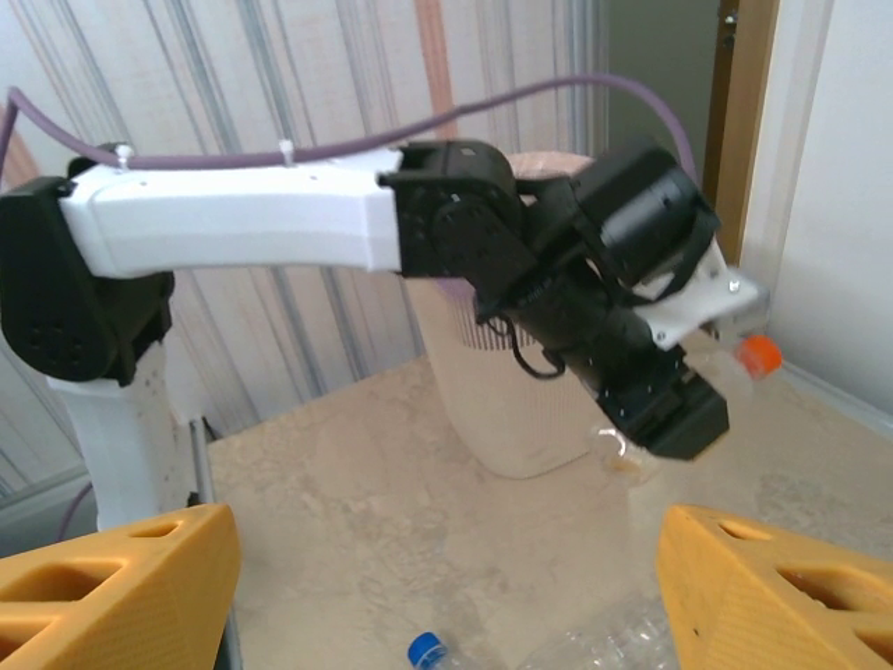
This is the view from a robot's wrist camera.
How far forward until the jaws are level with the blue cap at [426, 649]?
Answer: I'd say 9 inches.
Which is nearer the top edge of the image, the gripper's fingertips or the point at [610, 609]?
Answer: The gripper's fingertips are nearer the top of the image than the point at [610, 609].
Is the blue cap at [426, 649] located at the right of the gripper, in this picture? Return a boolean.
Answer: false
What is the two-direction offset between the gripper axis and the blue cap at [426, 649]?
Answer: You'd move 1 inch left and 15 inches down.
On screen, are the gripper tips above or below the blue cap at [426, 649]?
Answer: The gripper tips appear above the blue cap at [426, 649] in the frame.
